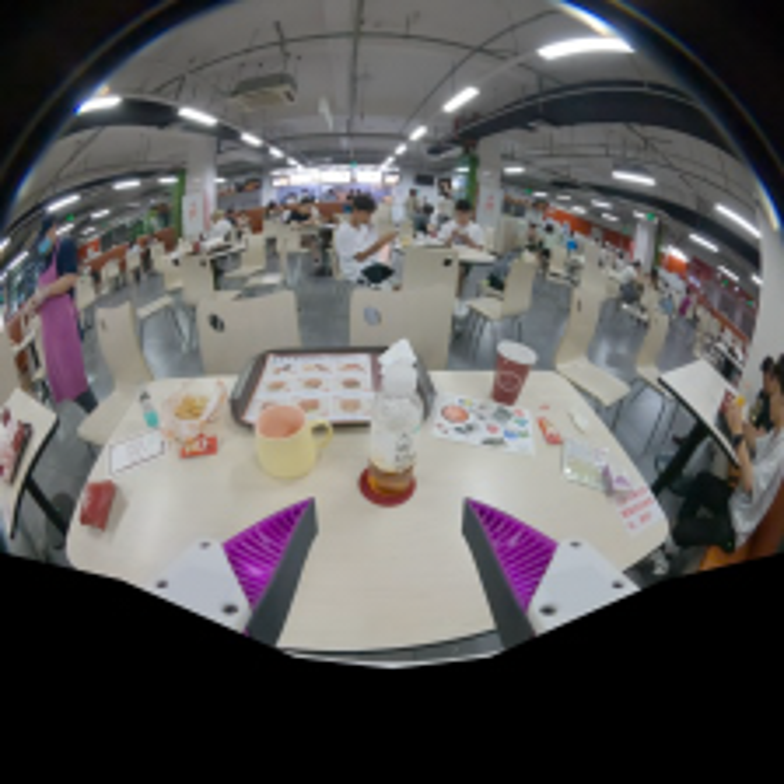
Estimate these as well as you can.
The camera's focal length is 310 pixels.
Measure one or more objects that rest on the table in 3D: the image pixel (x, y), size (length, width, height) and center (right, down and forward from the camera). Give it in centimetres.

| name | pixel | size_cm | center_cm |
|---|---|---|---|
| yellow mug | [288, 449] | [11.6, 10.1, 8.8] | [-16.3, 8.2, 47.7] |

